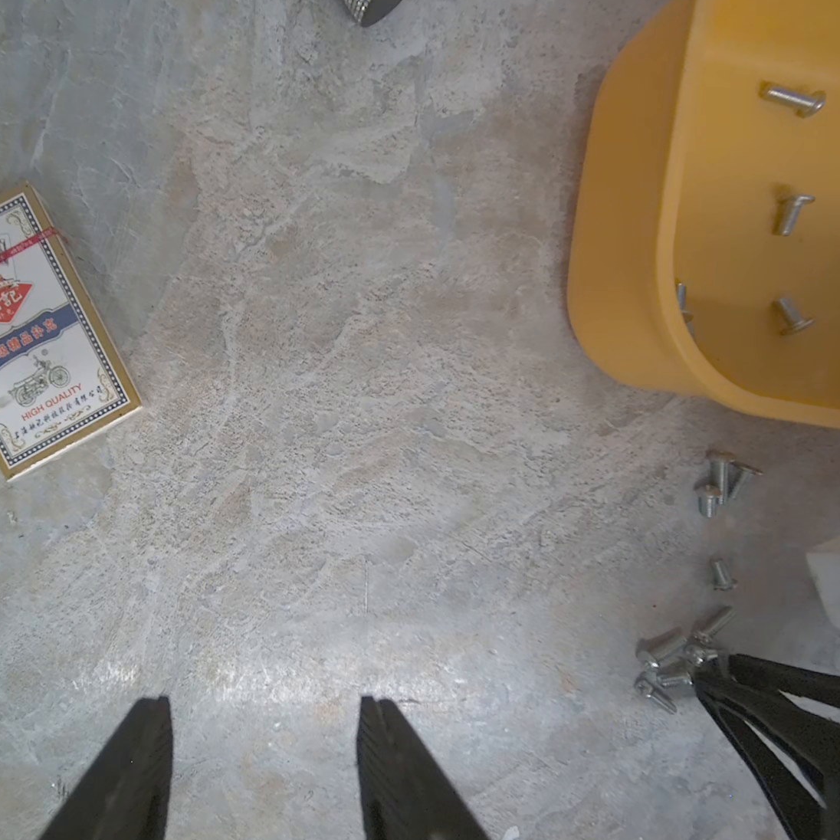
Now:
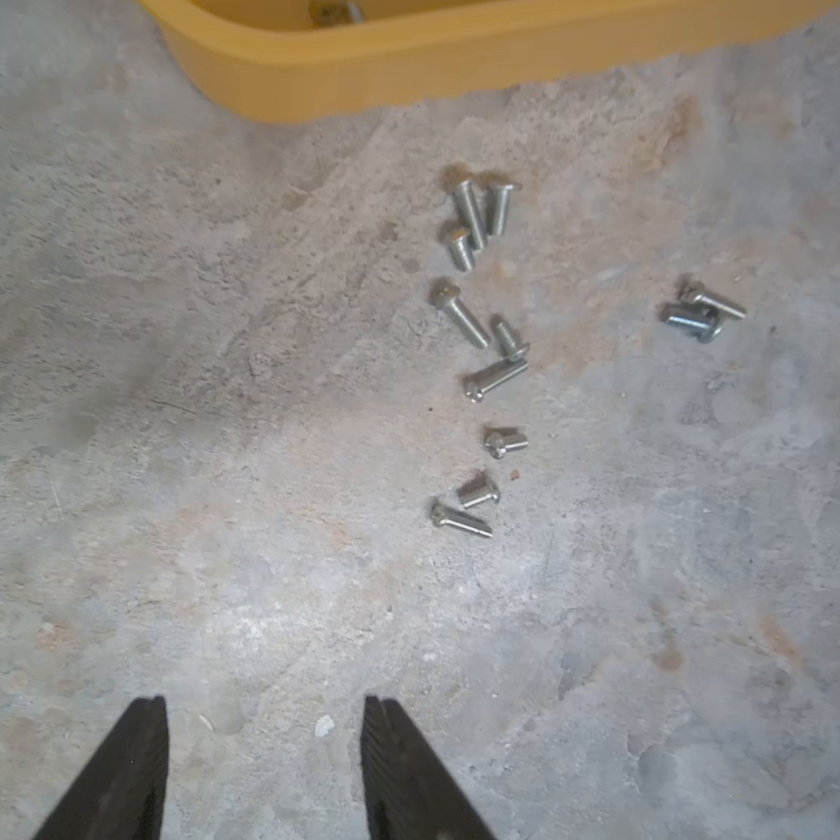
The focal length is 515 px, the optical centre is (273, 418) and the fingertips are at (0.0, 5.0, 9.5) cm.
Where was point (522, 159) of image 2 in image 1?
[757, 450]
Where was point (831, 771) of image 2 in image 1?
out of view
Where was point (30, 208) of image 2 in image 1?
[420, 376]
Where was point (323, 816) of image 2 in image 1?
out of view
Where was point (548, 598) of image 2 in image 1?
[697, 770]
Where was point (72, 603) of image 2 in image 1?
[349, 686]
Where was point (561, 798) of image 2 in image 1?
out of view
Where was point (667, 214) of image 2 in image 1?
[836, 516]
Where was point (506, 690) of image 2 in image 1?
[650, 836]
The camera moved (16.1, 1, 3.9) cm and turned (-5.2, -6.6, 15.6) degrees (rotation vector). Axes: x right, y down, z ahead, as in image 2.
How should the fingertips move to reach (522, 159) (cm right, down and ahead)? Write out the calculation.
Match in image 1: (757, 450)
Lens distortion: small
Corrected for the turn = (757, 450) rotated by (5.2, 6.6, -15.6) degrees = (871, 246)
Disparity in x = 871 - 522 = 349 px
Pixels from centre = 871 - 273 = 598 px
Depth = (focal length · move right - pixels from centre · move ahead) / disparity = (515 · 16.1 - 598 · 3.9) / 349 = (8291.5 - 2332.2) / 349 = 5959.3 / 349 = 17.1 cm
Right of the camera ≈ 8.3 cm
Down from the camera ≈ -8.1 cm
Offset = (right, down, depth) - fingertips = (8.3, -8.1, 17.1) - (0.0, 5.0, 9.5) = (8.3, -13.1, 7.6) cm
Between the fingers? no
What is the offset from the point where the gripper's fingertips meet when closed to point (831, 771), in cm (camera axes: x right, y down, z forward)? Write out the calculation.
Match in image 1: out of view, so can't triangulate
Depth ≈ 20.3 cm
Right of the camera ≈ 22.1 cm
Down from the camera ≈ 13.0 cm
Offset = (right, down, depth) - fingertips = (22.1, 13.0, 20.3) - (0.0, 5.0, 9.5) = (22.1, 8.0, 10.8) cm
Between the fingers? no
